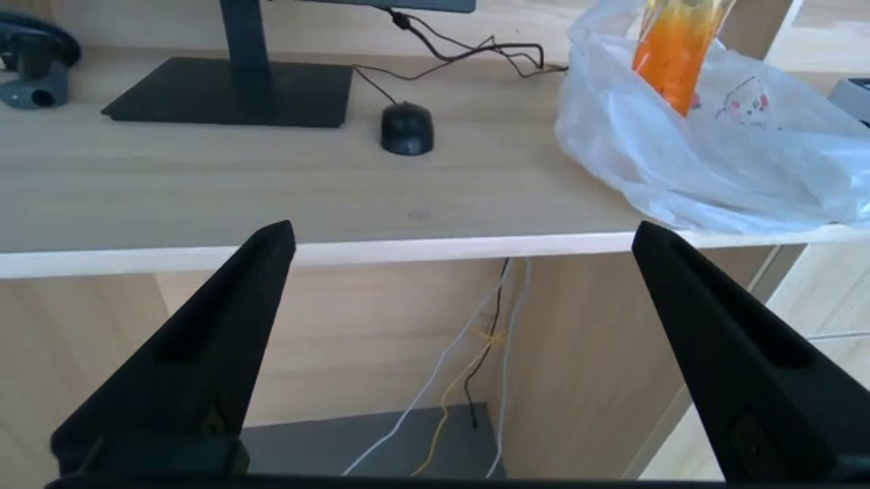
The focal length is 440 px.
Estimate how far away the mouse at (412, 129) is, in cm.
44.0
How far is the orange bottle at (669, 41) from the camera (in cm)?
40.1
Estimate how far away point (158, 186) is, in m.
0.350
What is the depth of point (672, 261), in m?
0.111
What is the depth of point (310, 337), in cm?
103.2
